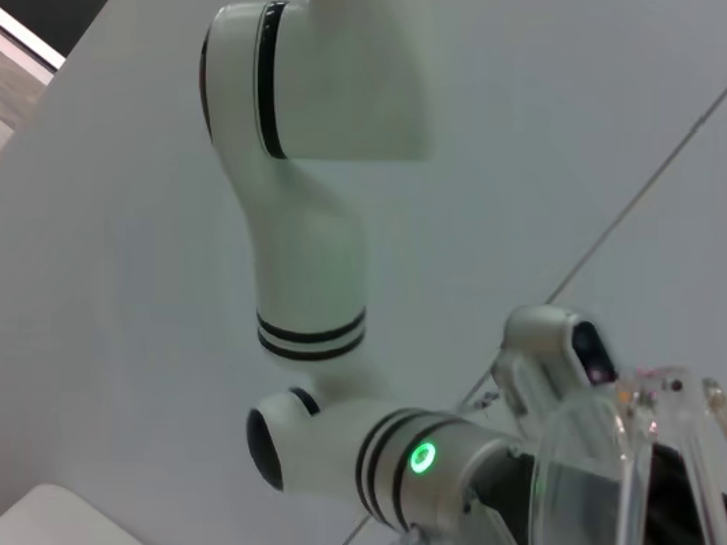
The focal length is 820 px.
Question: Range to pixel (469, 213)?
Answer: 64.5 centimeters

Question: Compute the depth of pixel (66, 184) in camera coordinates.
Answer: 62.8 centimeters

Question: please estimate depth for pixel (149, 282)
Answer: 63.8 centimeters

Question: Tell me the distance from the camera to pixel (156, 256).
Answer: 63.6 centimeters

Question: what's the real distance pixel (149, 282) to pixel (18, 425)
Answer: 15.3 centimeters

Question: Please give distance of pixel (469, 213) from pixel (199, 307).
Answer: 22.3 centimeters

Question: How long would a straight line from pixel (66, 184) to pixel (510, 75) be?
Answer: 34.6 centimeters

Question: Please report the distance between the lens and pixel (199, 307).
Answer: 64.2 centimeters

